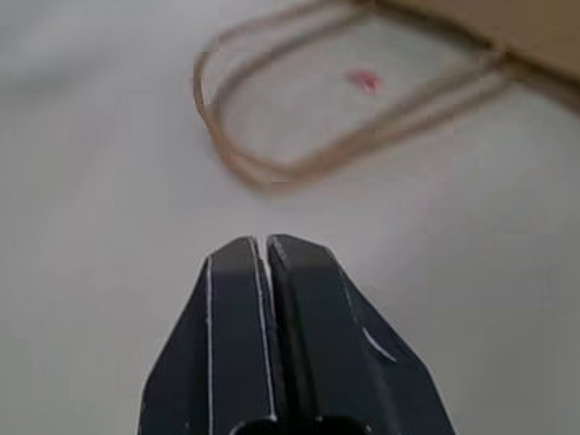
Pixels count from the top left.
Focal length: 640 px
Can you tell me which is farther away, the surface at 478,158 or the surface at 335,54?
The surface at 335,54.
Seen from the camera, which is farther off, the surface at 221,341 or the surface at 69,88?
The surface at 69,88.
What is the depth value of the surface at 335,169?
215 millimeters.
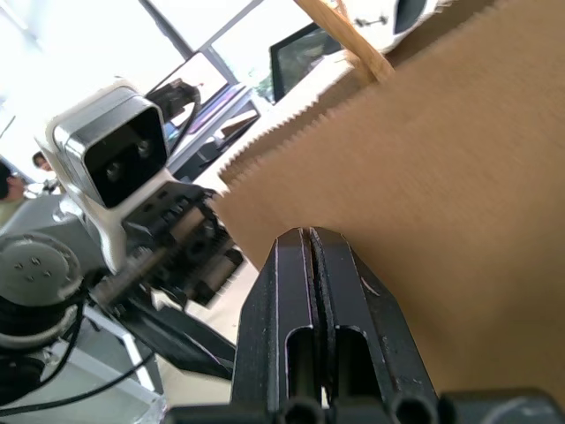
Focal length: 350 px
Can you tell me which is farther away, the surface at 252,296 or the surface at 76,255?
The surface at 76,255.
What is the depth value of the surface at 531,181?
82 millimeters.
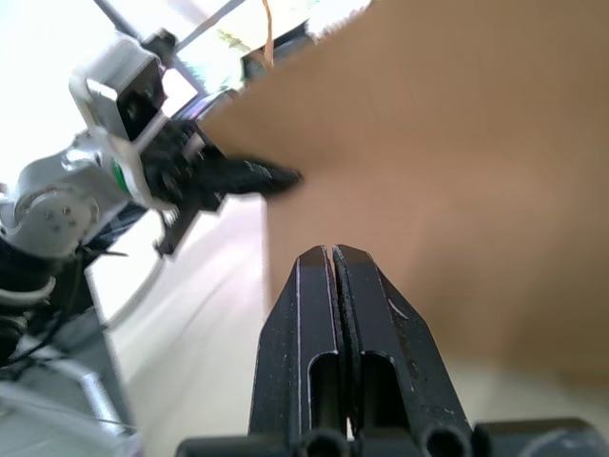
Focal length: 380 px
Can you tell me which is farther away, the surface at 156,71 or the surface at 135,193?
The surface at 135,193.
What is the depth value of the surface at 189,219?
275 millimeters.
